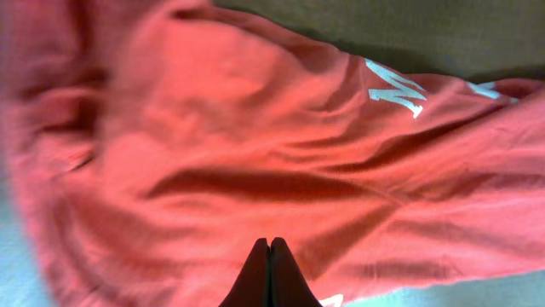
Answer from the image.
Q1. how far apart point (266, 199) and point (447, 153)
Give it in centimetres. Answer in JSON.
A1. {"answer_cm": 16.0}

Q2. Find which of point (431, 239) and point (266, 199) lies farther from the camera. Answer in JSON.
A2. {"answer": "point (431, 239)"}

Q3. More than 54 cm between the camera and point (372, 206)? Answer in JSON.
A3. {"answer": false}

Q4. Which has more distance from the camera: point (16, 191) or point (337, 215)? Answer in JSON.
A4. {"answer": "point (337, 215)"}

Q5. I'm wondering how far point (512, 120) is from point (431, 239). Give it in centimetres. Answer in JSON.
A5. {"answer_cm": 13.0}

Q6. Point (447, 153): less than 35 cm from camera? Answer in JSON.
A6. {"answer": true}

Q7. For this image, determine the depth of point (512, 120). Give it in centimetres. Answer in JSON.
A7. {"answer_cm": 24.8}

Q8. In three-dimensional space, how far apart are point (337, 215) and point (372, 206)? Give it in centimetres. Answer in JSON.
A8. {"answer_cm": 3.1}

